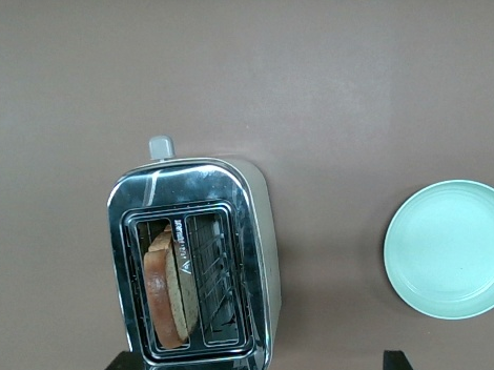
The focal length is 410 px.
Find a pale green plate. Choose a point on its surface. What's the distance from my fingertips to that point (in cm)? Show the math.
Where the fingertips would meet: pixel (264, 359), depth ≈ 16.4 cm
Pale green plate: pixel (456, 240), depth ≈ 57.9 cm
Forward = object depth - fingertip depth = 57.9 - 16.4 = 41.5 cm
Right of the fingertips ≈ 24.8 cm
Down from the fingertips ≈ -1.3 cm
Straight-line distance = √(forward² + right² + down²) = √(41.5² + 24.8² + (-1.3)²) = 48.4 cm
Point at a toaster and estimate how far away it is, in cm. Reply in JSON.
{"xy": [210, 203], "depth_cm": 40.5}
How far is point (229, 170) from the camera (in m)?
0.40
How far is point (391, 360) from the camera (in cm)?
14.2
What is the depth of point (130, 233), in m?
0.41
